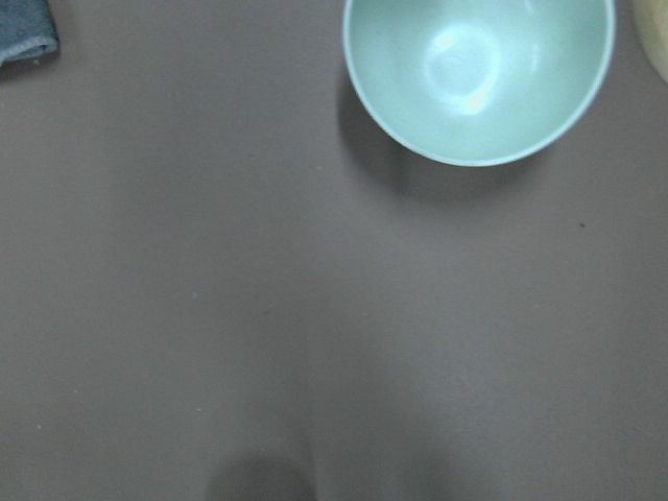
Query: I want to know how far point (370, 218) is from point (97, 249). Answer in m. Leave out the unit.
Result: 0.186
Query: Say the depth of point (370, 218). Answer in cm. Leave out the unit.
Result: 31.7
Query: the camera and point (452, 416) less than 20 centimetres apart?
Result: Nope.
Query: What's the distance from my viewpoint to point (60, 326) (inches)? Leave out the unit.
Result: 13.3
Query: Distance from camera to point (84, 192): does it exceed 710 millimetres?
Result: Nope.
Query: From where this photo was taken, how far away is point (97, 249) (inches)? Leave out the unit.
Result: 13.0
